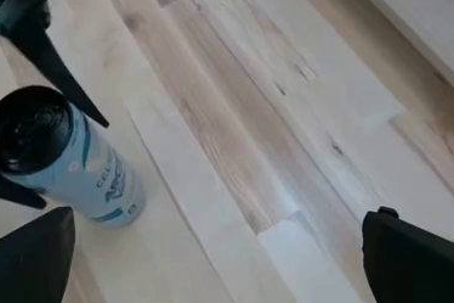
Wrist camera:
Q1. Is 8 centimetres more than the distance from the fingertips to the canned beverage at (46, 147)?
A1. no

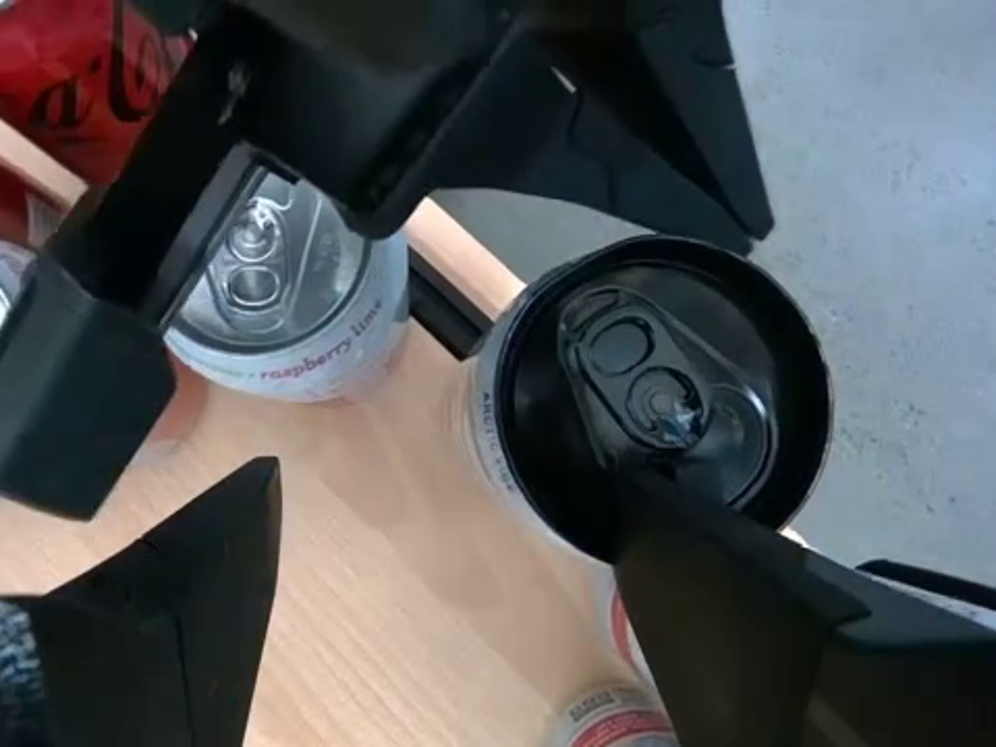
Q2. Is 1.6 centimetres more than the distance from the fingertips to the black-topped can at (650, 370)?
A2. no

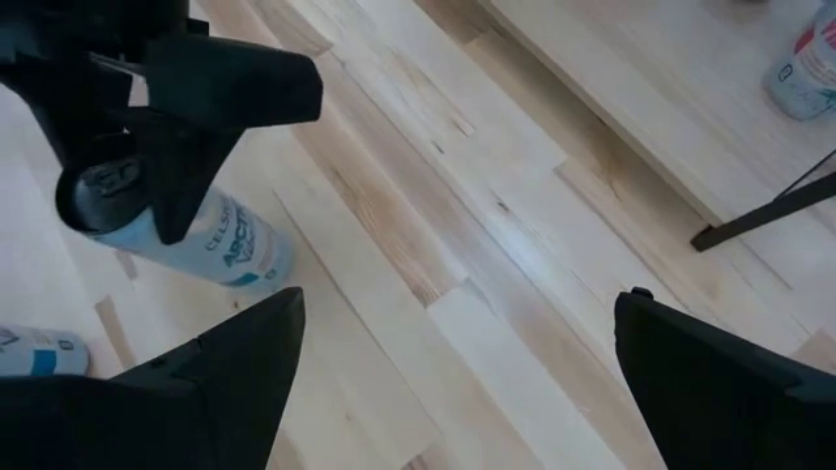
Q3. Is 16 centimetres more than the distance from the fingertips to the white can at (42, 353)?
A3. no

